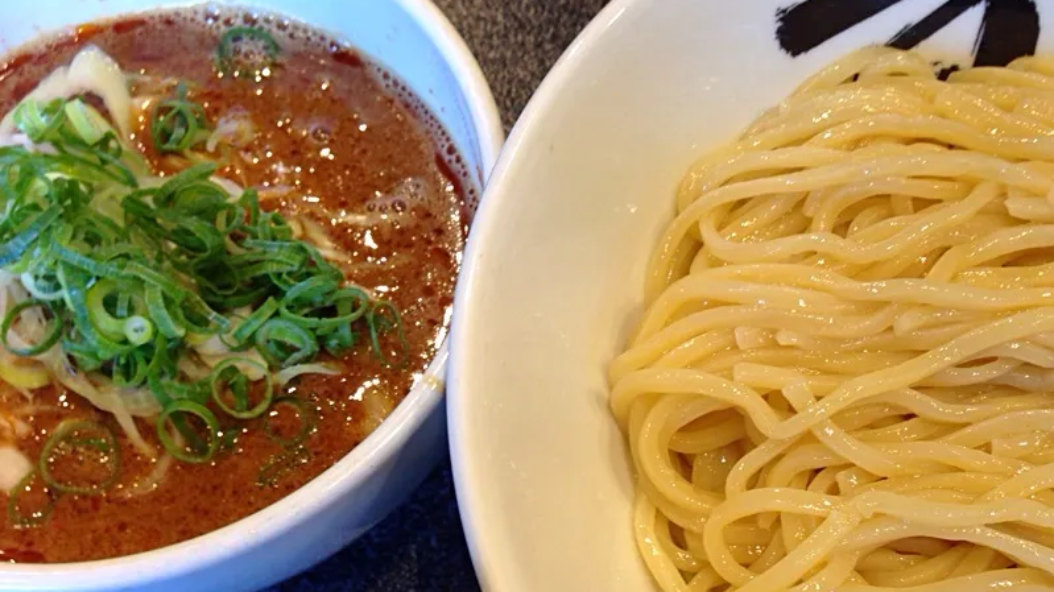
Can you estimate how wide the chopped green onion seen at 81,456 actually is (cm)?
1.4 centimeters.
